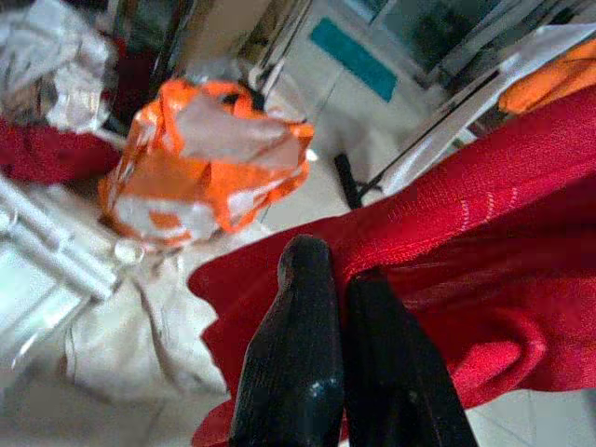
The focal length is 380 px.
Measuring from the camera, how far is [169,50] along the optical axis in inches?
30.21

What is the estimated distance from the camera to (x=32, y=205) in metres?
0.664

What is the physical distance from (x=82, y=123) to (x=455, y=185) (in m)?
0.919

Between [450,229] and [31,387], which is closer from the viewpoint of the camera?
[450,229]

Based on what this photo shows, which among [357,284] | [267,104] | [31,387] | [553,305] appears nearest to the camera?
[357,284]

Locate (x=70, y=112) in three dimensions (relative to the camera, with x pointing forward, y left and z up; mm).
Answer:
(803, 488, 238)

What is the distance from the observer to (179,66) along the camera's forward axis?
890mm

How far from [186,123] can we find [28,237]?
34.3cm

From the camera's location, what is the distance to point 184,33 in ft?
2.487

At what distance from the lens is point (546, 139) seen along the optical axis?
3.70 inches

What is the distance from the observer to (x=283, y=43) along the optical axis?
126.0 cm

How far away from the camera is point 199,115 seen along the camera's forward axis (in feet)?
2.393

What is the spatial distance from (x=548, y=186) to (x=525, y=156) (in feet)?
0.035

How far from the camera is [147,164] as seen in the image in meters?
0.604

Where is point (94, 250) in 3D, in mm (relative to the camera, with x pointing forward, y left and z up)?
(730, 397, -54)

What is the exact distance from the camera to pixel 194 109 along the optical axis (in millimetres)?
708

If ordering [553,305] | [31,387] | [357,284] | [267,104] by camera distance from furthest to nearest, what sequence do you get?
[267,104] → [31,387] → [553,305] → [357,284]

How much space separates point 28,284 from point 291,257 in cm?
76.1

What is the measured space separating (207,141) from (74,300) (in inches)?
15.79

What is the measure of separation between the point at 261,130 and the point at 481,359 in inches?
29.93

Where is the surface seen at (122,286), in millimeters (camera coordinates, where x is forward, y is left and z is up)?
(727, 341, -122)

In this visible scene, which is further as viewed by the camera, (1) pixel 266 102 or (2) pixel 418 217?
(1) pixel 266 102
